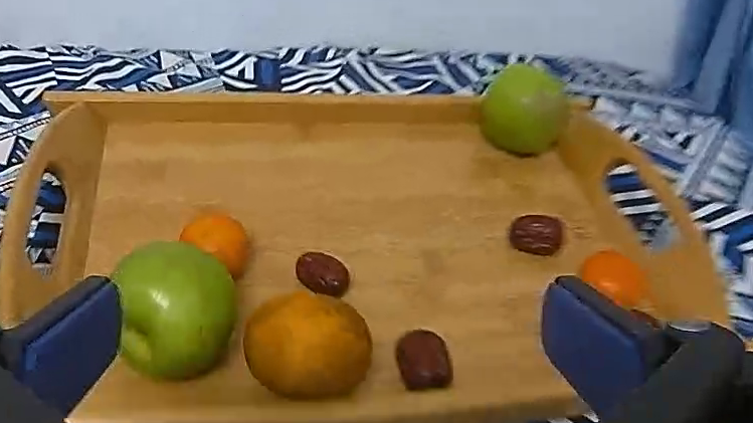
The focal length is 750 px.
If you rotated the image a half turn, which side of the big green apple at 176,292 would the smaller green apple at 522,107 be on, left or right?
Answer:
Left
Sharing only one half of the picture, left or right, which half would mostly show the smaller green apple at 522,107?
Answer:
Right
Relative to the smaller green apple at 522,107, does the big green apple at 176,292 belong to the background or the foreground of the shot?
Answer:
The foreground
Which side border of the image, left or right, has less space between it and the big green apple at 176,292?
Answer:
Left
